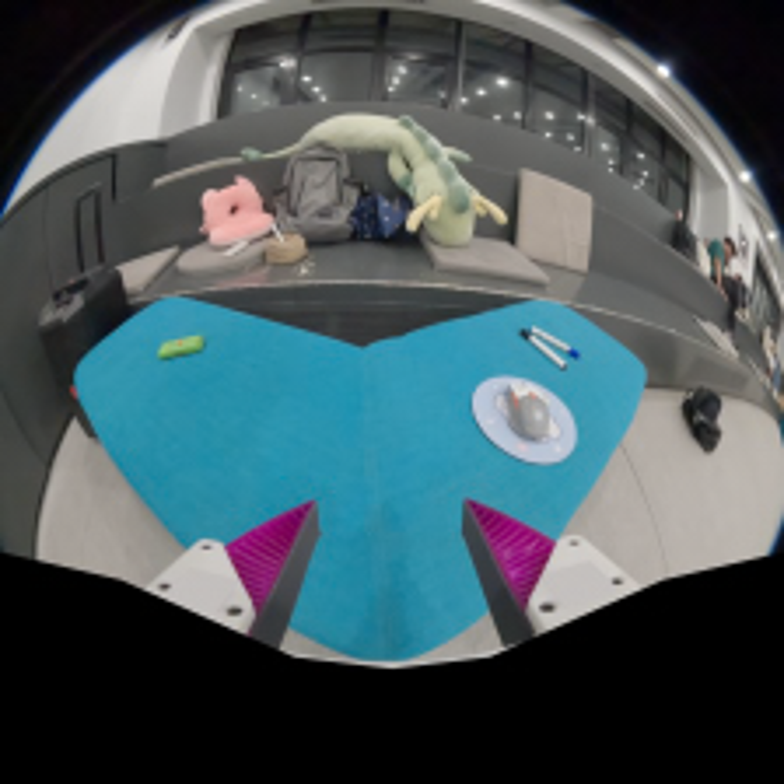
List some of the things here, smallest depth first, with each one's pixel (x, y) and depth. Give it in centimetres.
- gray computer mouse: [526, 411]; 46.0 cm
- light blue plate: [488, 407]; 49.6 cm
- green eraser: [176, 348]; 52.6 cm
- gray cushion: [204, 260]; 88.2 cm
- brown pouch: [292, 246]; 92.0 cm
- green dragon plush toy: [446, 204]; 93.2 cm
- gray backpack: [316, 197]; 98.6 cm
- pink plush pillow: [232, 215]; 101.1 cm
- dark blue bag: [376, 218]; 108.3 cm
- gray cushion: [481, 253]; 109.1 cm
- gray cushion: [554, 218]; 116.9 cm

